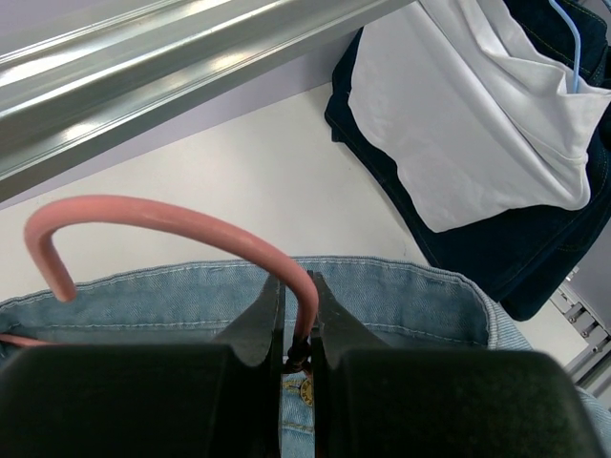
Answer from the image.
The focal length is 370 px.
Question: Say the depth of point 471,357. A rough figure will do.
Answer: 3 cm.

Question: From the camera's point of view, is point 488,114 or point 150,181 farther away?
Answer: Point 150,181.

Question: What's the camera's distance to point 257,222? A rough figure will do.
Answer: 65 cm.

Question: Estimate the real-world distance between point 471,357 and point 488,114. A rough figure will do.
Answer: 45 cm.

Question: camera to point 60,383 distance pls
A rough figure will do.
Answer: 3 cm.

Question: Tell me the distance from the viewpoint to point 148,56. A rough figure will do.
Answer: 13 cm.

